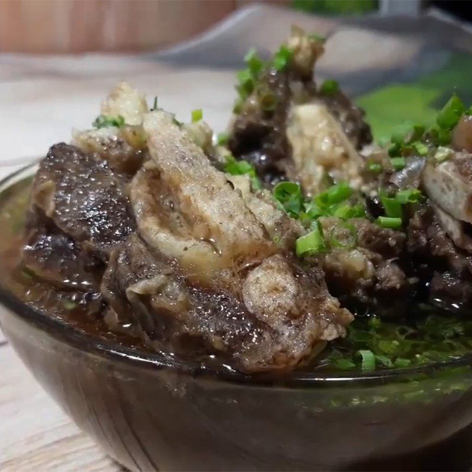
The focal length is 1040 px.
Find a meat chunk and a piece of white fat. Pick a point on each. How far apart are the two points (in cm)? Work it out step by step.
Meat chunk: at (229, 256), depth ~ 28.8 cm
Piece of white fat: at (321, 147), depth ~ 37.3 cm
Offset across the image ~ 4.9 cm
Depth offset = 37.3 - 28.8 = 8.5 cm
Distance = sqrt(offset across the image**2 + depth offset**2) = sqrt(4.9**2 + 8.5**2) = 9.8 cm
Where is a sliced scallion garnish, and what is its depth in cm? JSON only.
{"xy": [451, 113], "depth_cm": 33.1}
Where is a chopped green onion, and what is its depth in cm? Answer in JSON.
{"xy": [289, 197], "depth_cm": 34.5}
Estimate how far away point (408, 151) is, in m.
0.342
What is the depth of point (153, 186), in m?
0.321
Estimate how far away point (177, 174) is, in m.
0.312
